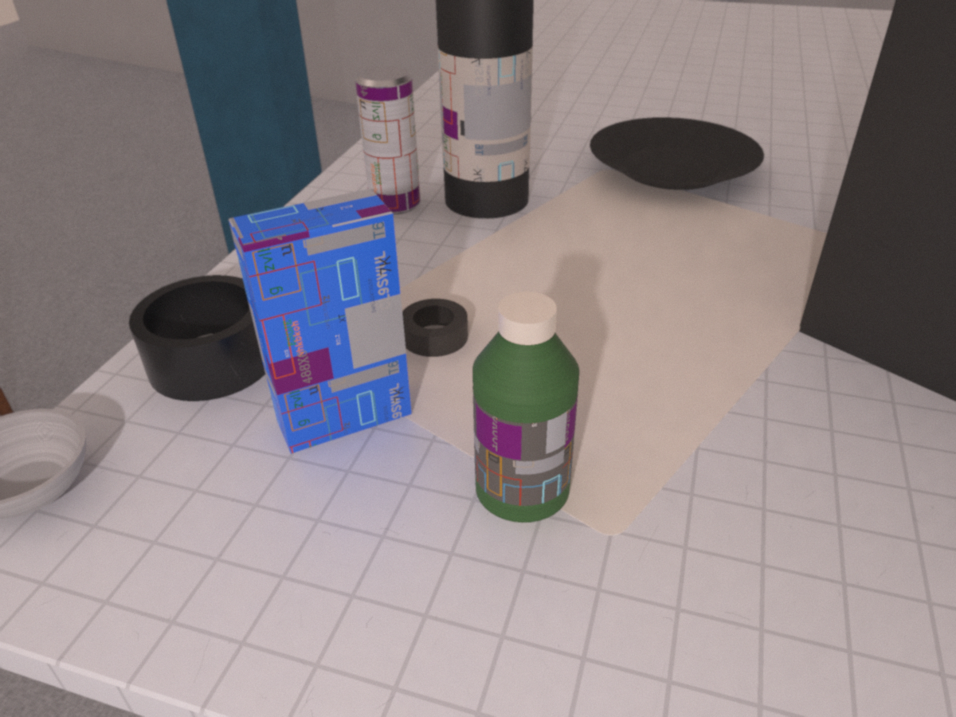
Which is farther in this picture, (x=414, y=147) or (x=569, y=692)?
(x=414, y=147)

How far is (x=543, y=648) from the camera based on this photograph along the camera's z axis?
1.259 ft

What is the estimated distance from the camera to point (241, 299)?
0.58 metres

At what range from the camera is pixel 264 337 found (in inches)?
17.30

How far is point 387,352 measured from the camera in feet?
1.59

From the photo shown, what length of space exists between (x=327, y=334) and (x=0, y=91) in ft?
14.50

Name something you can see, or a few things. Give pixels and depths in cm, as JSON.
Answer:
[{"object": "box", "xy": [327, 314], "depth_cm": 45.0}]

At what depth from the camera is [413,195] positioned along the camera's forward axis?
0.76 metres

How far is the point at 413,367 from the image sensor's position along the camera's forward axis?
56.8 cm

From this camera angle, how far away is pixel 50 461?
0.49 m

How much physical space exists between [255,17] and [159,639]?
5.905 ft

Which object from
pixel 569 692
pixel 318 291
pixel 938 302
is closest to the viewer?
pixel 569 692

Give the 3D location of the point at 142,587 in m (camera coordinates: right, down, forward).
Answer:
(-0.185, 0.126, 0.417)

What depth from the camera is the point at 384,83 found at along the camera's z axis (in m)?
0.69

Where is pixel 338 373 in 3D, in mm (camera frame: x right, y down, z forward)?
(-88, 9, 478)

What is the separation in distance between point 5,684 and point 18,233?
185.3 centimetres

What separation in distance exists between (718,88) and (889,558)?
2.660 ft

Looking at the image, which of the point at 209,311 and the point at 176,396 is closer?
the point at 176,396
